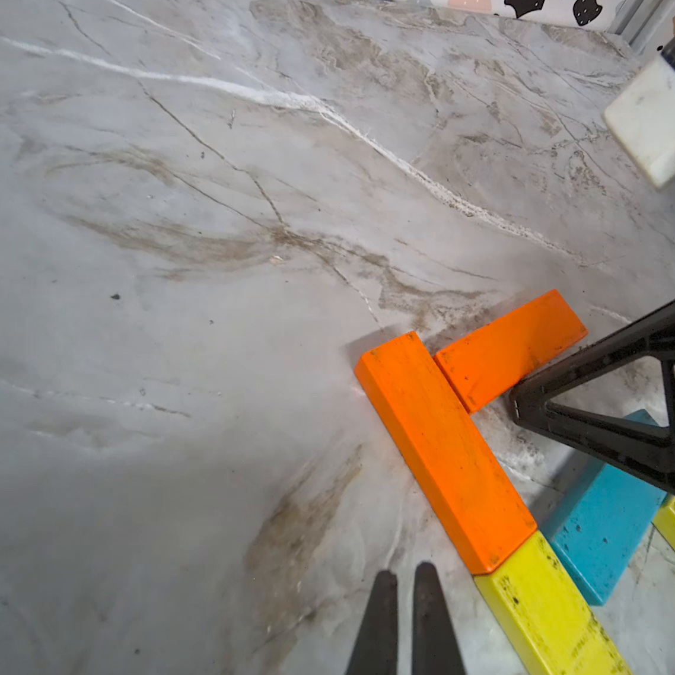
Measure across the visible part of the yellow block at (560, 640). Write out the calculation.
Actual size ≈ 3.0 cm
Edges: (524, 664), (595, 618)
Size in the image = √((595 - 524)² + (664 - 618)²) = 85 px
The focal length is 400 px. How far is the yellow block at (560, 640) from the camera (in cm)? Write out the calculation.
Depth = focal length × actual size / size in the image = 400 × 3.0 / 85 = 14.1 cm
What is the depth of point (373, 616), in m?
0.079
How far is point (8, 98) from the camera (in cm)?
17.3
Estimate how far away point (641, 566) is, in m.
0.179
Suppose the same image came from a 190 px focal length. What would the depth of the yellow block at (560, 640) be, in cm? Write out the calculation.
Depth = focal length × actual size / size in the image = 190 × 3.0 / 85 = 6.7 cm
